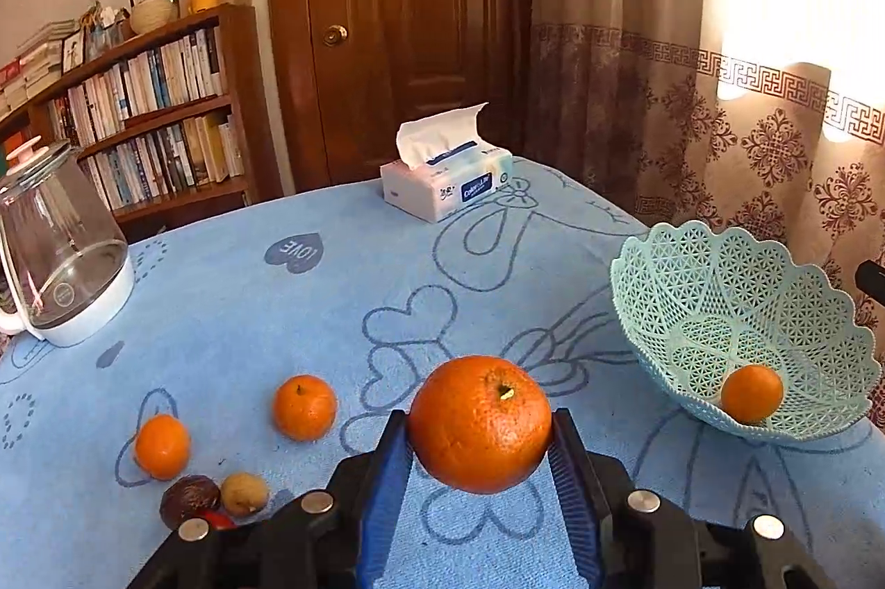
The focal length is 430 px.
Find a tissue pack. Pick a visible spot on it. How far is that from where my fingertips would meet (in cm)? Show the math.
Where the fingertips would meet: pixel (479, 422), depth ≈ 13.1 cm
Tissue pack: pixel (447, 168), depth ≈ 43.2 cm
Forward = object depth - fingertip depth = 43.2 - 13.1 = 30.1 cm
Right of the fingertips ≈ -3.4 cm
Down from the fingertips ≈ -18.5 cm
Distance = sqrt(forward^2 + right^2 + down^2) = sqrt(30.1^2 + (-3.4)^2 + (-18.5)^2) = 35.5 cm
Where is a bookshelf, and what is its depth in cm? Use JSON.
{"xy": [242, 105], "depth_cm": 95.6}
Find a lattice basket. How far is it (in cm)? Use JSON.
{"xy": [706, 306], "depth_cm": 32.6}
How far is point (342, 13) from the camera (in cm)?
101.6
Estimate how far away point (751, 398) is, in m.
0.219
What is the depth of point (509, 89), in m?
1.263
